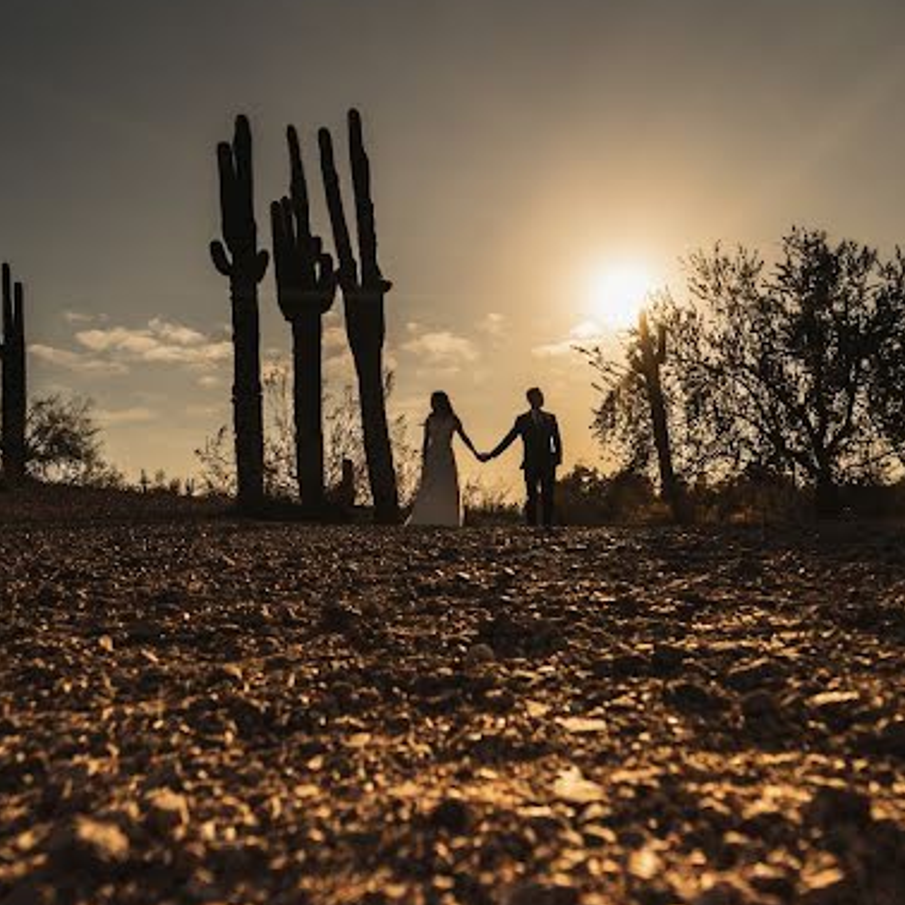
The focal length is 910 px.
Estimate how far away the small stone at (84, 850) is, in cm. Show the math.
Opposite edges: (47, 846), (131, 846)
Real span ≈ 23.4 cm
Apparent span = 131 − 47 = 84 px
Distance from the camera = focal length × real span / apparent span = 910 × 23.4 / 84 = 253.5 cm
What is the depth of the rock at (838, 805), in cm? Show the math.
Opposite edges: (805, 809), (872, 809)
Real span ≈ 19.4 cm
Apparent span = 872 − 805 = 67 px
Distance from the camera = focal length × real span / apparent span = 910 × 19.4 / 67 = 263.5 cm
